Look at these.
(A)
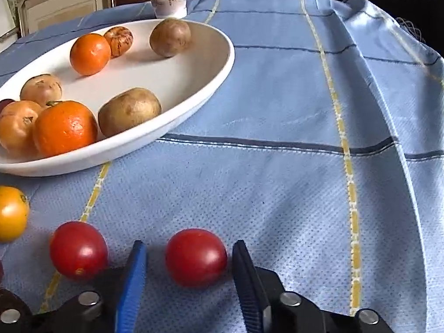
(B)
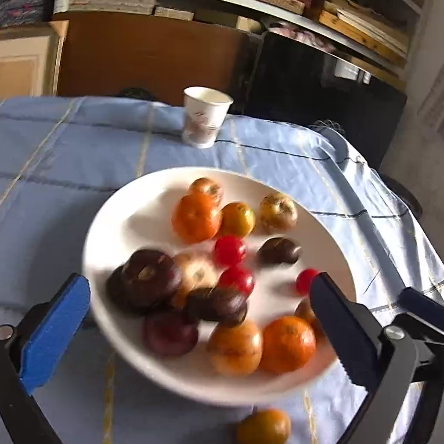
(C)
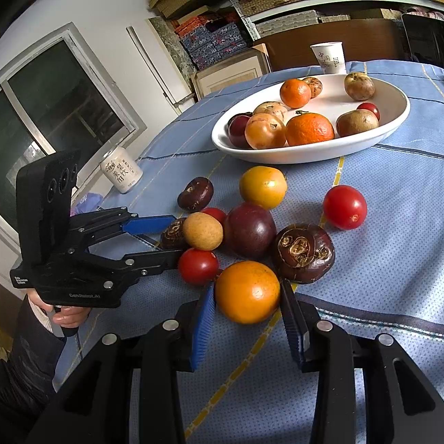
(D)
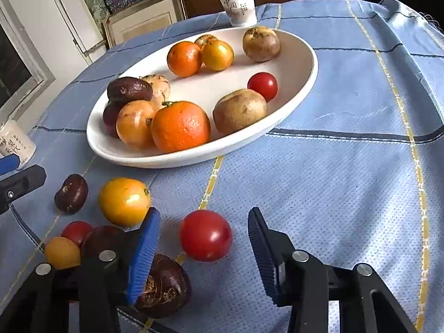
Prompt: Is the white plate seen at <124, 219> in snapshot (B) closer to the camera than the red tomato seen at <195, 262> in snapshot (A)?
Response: No.

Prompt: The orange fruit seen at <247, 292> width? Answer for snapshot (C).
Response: 3.5 cm.

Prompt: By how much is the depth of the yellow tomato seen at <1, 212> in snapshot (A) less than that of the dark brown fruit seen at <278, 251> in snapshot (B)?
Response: 12.7 cm.

